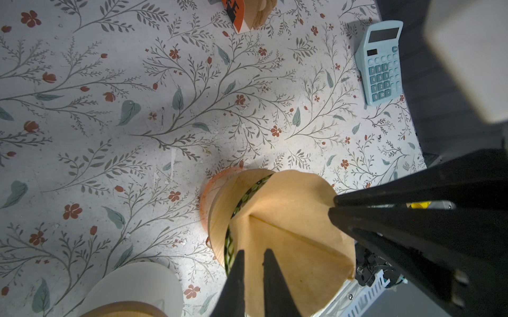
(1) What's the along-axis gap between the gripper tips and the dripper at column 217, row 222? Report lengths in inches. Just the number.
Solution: 2.3
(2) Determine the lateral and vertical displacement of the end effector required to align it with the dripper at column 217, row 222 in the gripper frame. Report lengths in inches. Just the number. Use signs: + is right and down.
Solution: [-1.2, 1.2]
